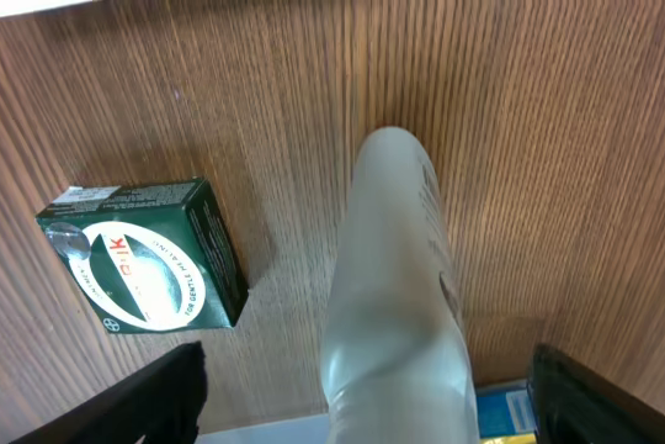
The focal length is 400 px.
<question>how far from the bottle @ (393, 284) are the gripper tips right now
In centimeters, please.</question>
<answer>about 3.3 centimeters</answer>
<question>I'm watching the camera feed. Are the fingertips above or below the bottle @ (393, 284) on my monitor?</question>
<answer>below</answer>
